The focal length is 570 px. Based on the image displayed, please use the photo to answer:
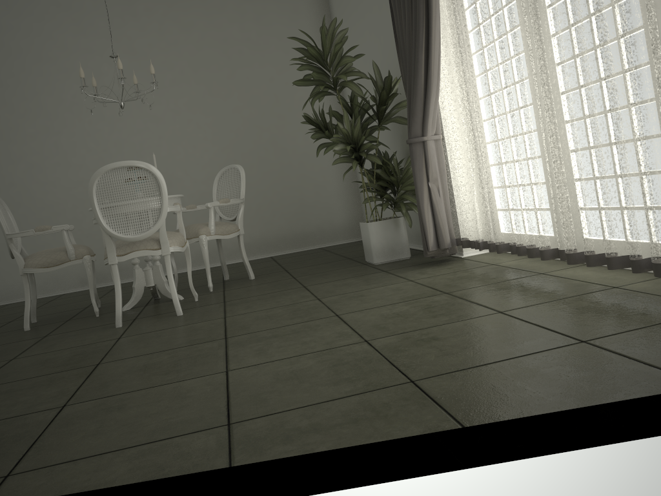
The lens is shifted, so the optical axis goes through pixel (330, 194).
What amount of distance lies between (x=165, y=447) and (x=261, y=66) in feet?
19.7

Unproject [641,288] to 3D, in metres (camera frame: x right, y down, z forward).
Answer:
(1.38, 0.42, 2.53)

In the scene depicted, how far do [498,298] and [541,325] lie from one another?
1.90 ft

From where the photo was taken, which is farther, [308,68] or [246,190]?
[246,190]

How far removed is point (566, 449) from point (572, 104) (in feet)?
5.66

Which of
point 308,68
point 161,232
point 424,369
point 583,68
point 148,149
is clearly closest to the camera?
point 424,369

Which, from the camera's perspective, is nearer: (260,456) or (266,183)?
(260,456)

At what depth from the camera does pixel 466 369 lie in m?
1.85

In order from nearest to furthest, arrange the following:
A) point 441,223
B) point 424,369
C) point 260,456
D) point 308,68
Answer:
point 260,456 → point 424,369 → point 441,223 → point 308,68

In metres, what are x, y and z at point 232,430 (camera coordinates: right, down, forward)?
(-0.28, 0.69, 1.66)

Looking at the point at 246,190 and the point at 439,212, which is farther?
the point at 246,190

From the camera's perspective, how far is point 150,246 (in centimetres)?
381

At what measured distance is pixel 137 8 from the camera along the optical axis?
22.6 feet

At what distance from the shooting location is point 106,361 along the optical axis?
110 inches

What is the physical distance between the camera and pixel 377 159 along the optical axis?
4.59 meters

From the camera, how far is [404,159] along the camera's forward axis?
539 centimetres

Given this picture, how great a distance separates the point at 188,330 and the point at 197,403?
133cm

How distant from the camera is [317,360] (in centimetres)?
222

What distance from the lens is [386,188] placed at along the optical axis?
16.9 feet

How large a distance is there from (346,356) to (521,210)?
1532 mm

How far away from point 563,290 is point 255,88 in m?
5.17

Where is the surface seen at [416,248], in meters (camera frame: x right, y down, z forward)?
(0.81, 0.52, 5.38)

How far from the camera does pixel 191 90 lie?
275 inches
